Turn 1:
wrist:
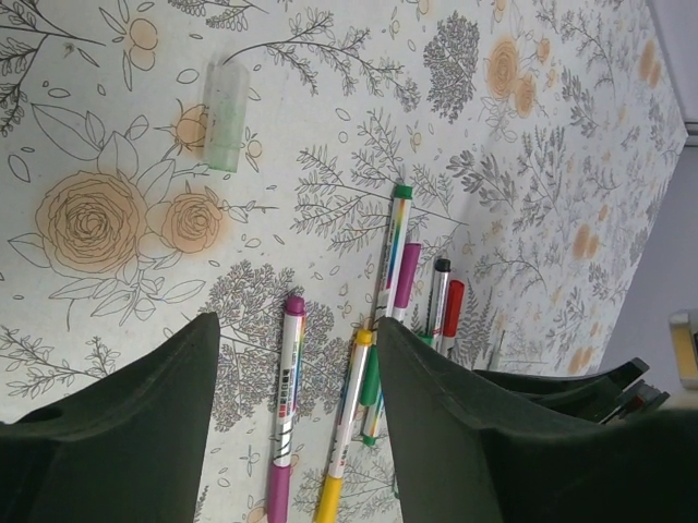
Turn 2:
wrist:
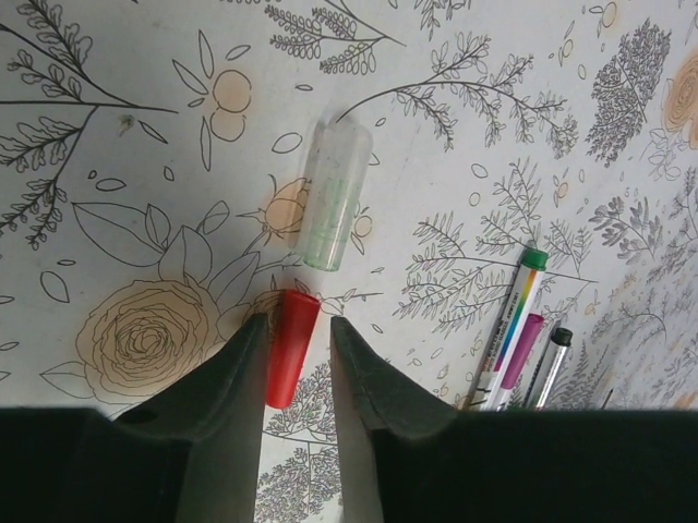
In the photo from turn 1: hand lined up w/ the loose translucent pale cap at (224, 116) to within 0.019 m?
No.
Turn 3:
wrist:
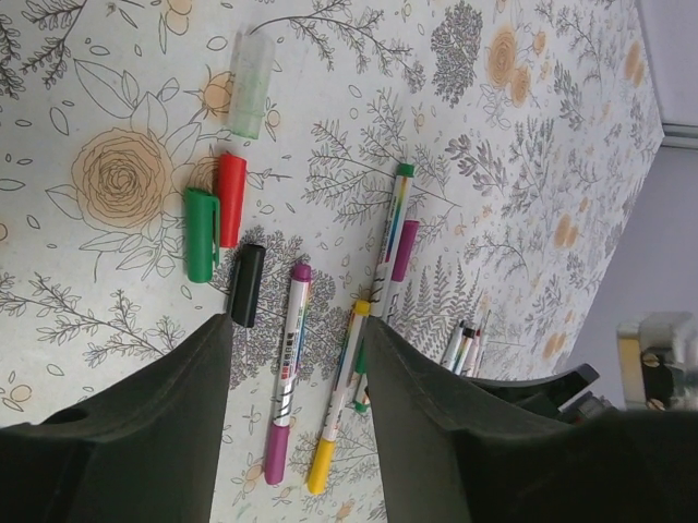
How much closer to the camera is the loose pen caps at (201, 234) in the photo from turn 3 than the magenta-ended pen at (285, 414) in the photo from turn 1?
0.056 m.
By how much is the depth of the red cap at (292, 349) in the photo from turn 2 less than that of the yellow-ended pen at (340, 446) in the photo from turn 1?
0.145 m.
